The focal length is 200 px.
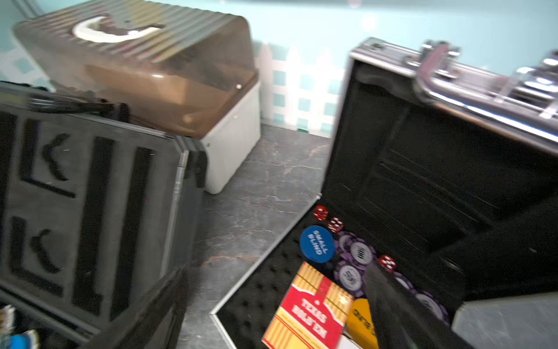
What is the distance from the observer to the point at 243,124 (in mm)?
353

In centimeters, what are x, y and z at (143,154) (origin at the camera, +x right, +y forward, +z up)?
(-13.0, 19.5, 1.4)

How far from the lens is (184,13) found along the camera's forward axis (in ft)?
0.954

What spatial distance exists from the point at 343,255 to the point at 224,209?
0.666 ft

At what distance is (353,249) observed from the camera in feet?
0.884

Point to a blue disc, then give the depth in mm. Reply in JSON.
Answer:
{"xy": [317, 244], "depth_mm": 280}

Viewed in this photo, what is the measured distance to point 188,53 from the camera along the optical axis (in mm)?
219

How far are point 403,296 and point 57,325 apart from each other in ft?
0.935

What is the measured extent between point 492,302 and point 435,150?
15.7 cm

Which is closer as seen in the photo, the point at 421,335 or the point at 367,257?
the point at 421,335

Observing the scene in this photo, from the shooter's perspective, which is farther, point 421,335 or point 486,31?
point 486,31

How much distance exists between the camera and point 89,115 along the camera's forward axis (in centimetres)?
20.1

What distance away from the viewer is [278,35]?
37.0 cm

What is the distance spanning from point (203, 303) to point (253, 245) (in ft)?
0.311

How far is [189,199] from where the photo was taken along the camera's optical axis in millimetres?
199

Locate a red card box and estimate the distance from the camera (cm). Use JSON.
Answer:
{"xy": [308, 311], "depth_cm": 22.1}

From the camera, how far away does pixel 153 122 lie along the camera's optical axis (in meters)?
0.258

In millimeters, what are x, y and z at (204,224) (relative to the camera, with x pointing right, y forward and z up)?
(-117, 328, -87)

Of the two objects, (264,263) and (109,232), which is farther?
(264,263)
